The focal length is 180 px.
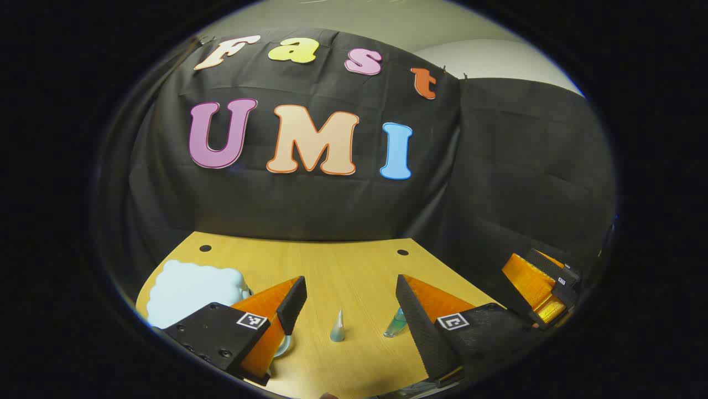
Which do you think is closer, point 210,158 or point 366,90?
point 210,158

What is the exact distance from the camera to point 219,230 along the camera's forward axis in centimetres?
59.9

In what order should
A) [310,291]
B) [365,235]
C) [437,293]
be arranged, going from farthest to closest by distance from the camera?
[365,235]
[310,291]
[437,293]

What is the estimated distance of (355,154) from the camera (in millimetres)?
655

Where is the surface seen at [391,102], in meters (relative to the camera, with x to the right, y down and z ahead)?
(0.156, -0.483, 0.627)

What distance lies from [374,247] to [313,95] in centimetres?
74.6

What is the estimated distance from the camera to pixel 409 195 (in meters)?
0.776

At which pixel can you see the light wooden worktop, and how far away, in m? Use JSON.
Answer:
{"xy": [354, 266], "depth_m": 0.588}

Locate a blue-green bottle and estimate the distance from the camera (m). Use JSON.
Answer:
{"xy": [397, 324], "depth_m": 0.258}

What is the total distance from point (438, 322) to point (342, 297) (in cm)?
43.3

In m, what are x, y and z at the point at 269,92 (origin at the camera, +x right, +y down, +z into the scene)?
(-0.317, -0.465, 0.479)

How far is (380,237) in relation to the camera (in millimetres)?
808

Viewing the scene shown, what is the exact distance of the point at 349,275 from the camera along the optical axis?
53.3cm

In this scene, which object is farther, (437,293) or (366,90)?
(366,90)

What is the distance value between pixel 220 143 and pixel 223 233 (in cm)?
42.3

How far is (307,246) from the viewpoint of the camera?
673 mm

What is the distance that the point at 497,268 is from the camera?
61.0 centimetres

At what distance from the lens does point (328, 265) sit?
1.887 feet

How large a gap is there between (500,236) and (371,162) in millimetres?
738
